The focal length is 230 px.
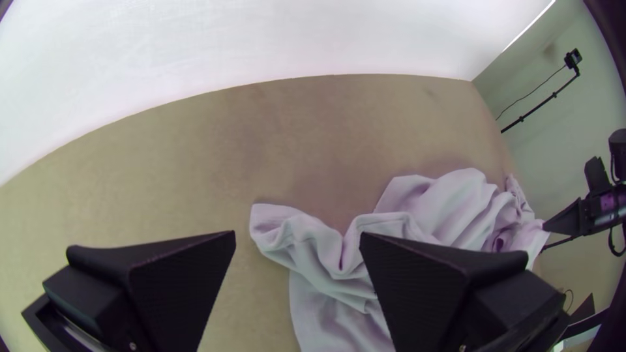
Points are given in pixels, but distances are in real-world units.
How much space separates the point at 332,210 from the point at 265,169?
0.07 m

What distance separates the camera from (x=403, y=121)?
26.5cm

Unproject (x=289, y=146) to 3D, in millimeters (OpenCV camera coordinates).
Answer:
(-8, -28, 202)

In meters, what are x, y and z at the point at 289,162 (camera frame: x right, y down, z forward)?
(-0.008, -0.014, 0.196)

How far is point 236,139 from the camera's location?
18.9cm

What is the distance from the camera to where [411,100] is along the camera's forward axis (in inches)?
11.41

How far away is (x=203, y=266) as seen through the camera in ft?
0.24

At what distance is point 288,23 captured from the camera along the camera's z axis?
188 millimetres

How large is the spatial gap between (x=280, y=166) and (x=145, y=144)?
122mm

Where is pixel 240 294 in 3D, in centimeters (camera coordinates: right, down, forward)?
(-4.3, 8.6, 14.8)

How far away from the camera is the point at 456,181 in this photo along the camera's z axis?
204 mm

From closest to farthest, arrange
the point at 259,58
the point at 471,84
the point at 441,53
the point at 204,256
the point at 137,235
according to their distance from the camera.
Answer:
the point at 204,256 → the point at 137,235 → the point at 259,58 → the point at 441,53 → the point at 471,84

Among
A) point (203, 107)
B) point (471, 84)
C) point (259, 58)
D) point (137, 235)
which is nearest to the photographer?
point (137, 235)

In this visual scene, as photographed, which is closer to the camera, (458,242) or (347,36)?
(458,242)

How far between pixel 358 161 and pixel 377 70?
0.17 metres

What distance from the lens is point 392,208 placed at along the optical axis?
0.21 metres

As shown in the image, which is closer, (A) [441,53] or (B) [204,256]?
(B) [204,256]

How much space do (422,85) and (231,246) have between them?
378 mm

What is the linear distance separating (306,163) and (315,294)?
112 mm

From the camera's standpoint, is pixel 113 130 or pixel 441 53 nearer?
pixel 113 130

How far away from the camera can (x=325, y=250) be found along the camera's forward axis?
0.14 meters

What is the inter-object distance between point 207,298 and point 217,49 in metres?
0.21

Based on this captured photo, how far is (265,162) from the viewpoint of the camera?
7.46 inches
